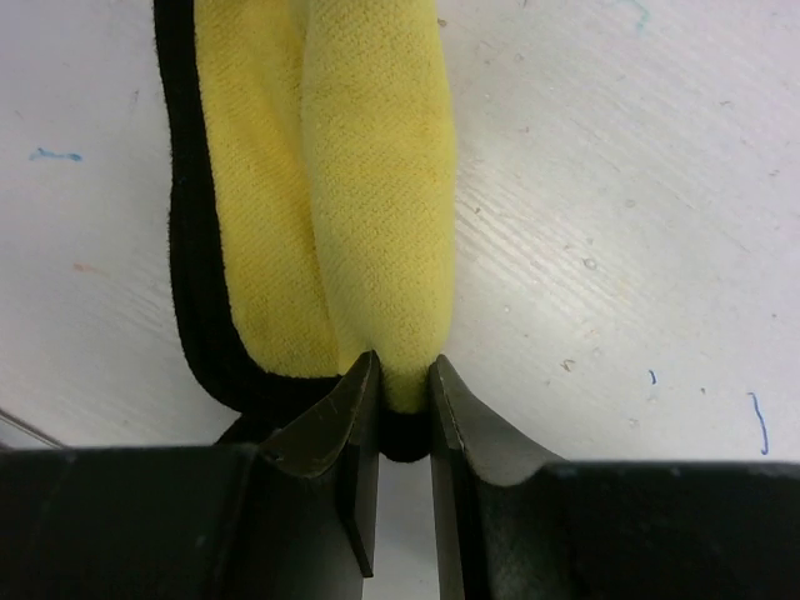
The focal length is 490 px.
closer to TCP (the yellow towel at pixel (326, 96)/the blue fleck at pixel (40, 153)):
The yellow towel
